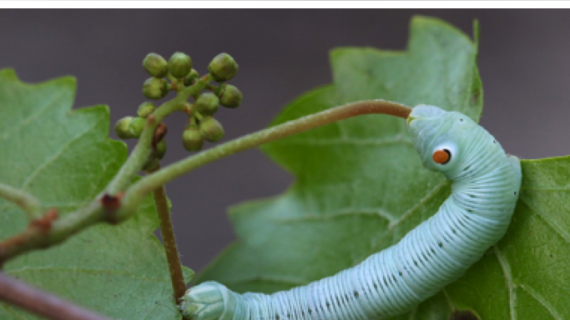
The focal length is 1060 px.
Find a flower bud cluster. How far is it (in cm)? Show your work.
Location: (194, 111)
Edges: (114, 127), (238, 69)
Apparent size = sqrt((238 - 114)^2 + (127 - 69)^2) = 137 px
Physical size ≈ 1.5 cm
Depth = focal length * physical size / apparent size = 1060 * 1.5 / 137 = 11.6 cm
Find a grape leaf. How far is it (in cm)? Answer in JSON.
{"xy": [517, 292], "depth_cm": 12.2}
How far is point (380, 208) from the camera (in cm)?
13.7
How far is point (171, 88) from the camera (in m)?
0.12
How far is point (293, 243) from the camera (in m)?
0.15
